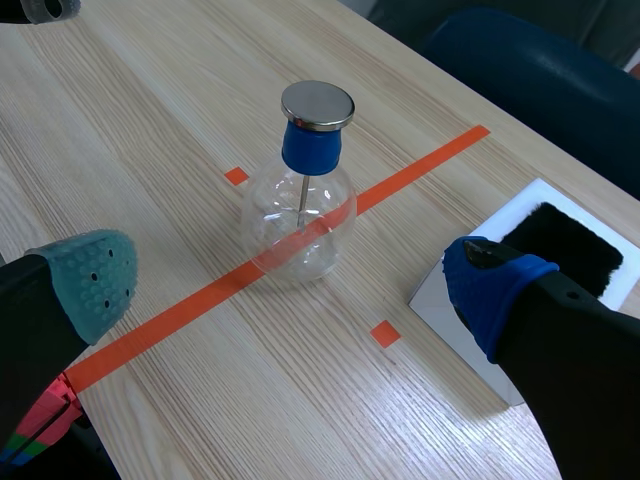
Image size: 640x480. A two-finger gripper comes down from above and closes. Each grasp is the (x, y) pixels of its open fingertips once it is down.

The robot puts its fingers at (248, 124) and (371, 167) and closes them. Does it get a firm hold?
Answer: Yes

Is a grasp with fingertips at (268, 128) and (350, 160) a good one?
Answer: Yes

